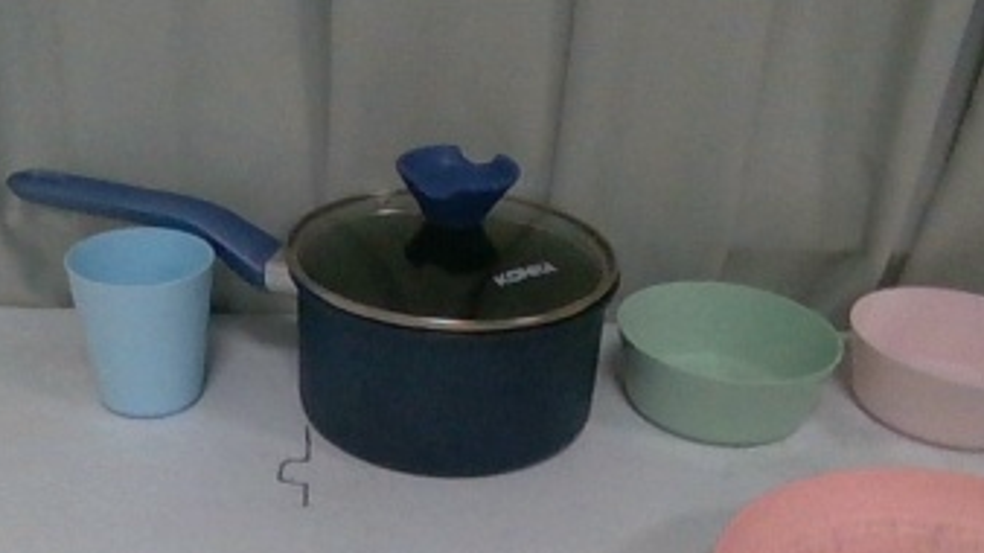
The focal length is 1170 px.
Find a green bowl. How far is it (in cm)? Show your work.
Location: (714, 330)
Edge pixels: (624, 363), (836, 363)
Size in the image = 836 − 624 = 212 px
True size ≈ 11.5 cm
Distance from the camera = focal length × true size / size in the image = 1170 × 11.5 / 212 = 63.5 cm
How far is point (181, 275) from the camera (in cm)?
62.3
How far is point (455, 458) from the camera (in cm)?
57.3
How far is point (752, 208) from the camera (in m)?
0.671
